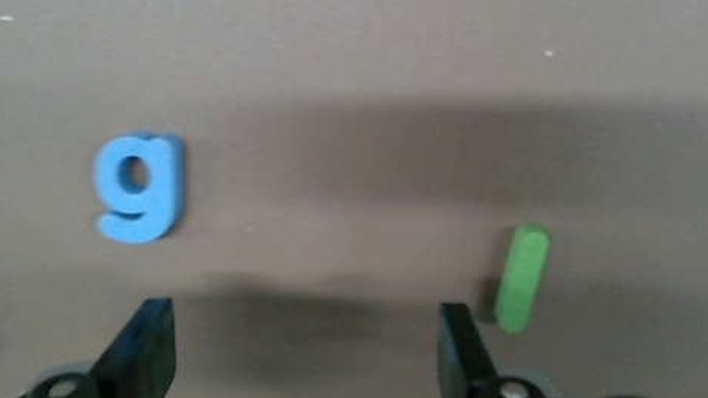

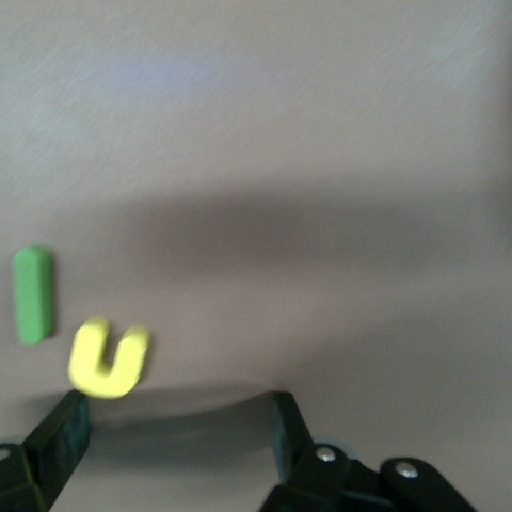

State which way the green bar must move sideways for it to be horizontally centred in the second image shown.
right
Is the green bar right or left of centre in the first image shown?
right
